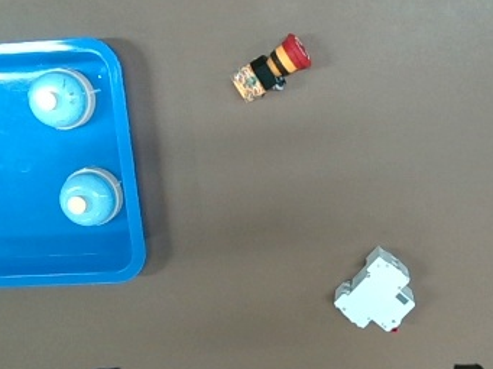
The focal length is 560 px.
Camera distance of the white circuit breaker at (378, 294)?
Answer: 59 cm
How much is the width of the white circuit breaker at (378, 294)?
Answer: 8 cm
